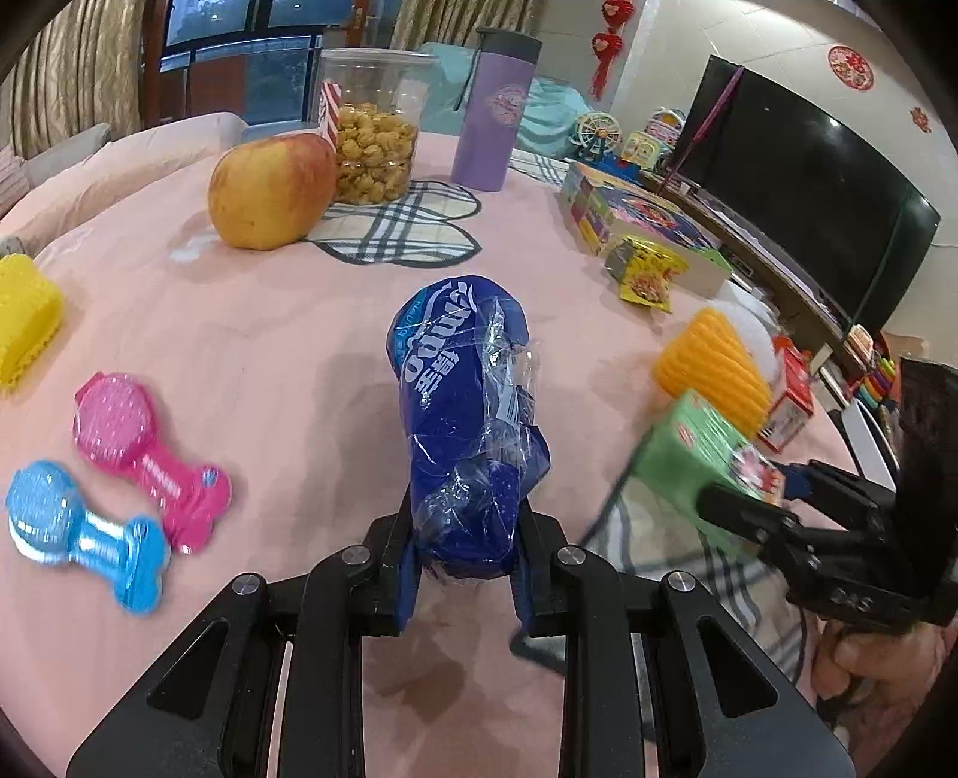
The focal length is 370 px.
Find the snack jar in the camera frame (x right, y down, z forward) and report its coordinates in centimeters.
(-6.5, -26.2, 22.7)
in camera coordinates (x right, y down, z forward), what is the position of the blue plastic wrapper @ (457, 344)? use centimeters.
(-0.1, -1.5, 11.3)
